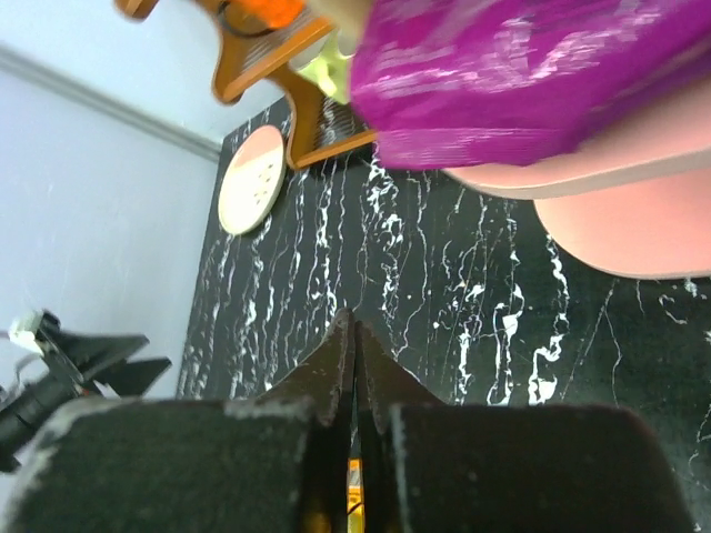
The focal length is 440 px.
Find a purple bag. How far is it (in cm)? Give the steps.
Location: (462, 82)
Opposite edges: (351, 84), (682, 84)
Apparent span = 682 - 351 = 331 px
Real span ≈ 10.9 cm
Distance = focal length · real span / apparent span = 440 · 10.9 / 331 = 14.5 cm
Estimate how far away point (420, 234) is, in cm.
48.5
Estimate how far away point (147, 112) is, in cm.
89.4
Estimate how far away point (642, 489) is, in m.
0.03
